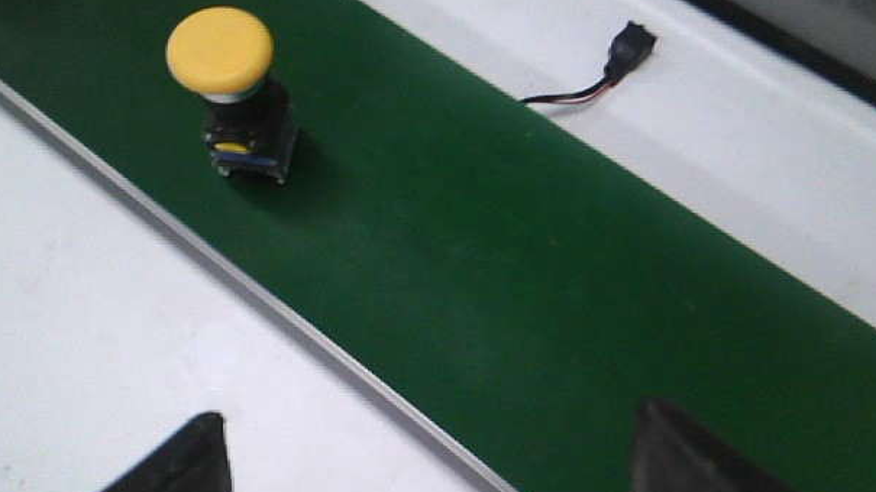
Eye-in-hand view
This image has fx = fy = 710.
Question: How far the fingers are from the yellow button at (220, 49), in cm? A rough figure will do.
Answer: 17 cm.

